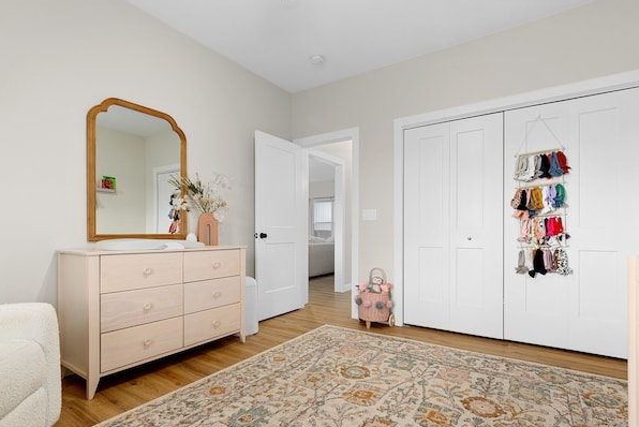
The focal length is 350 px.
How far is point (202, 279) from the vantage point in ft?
8.22

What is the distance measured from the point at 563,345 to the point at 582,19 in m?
2.45

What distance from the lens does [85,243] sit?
2.26 meters

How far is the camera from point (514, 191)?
288 centimetres

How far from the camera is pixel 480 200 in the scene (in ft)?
9.94

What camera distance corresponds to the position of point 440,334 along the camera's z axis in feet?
10.2

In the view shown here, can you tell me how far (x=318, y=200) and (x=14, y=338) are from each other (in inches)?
367

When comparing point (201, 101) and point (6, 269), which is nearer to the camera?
point (6, 269)

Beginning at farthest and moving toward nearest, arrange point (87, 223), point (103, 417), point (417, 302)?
point (417, 302)
point (87, 223)
point (103, 417)

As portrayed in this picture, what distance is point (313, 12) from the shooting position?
104 inches

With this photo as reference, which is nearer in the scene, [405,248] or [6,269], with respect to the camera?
[6,269]

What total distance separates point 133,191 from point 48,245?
65 cm

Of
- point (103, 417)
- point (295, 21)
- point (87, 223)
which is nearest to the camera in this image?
point (103, 417)

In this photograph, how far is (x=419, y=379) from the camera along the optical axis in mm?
2110

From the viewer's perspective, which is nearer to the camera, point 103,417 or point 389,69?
point 103,417

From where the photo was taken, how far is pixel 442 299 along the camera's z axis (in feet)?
10.5

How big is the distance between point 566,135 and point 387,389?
7.61 feet

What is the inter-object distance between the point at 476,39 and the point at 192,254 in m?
2.95

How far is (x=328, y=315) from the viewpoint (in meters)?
3.72

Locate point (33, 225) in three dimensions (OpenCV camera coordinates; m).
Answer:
(-1.69, 0.07, 2.02)

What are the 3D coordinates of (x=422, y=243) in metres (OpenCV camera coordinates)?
(0.99, 0.28, 3.31)

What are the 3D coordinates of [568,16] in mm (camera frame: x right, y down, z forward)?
(1880, -1484, 2639)

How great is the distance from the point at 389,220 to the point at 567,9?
2.14 meters
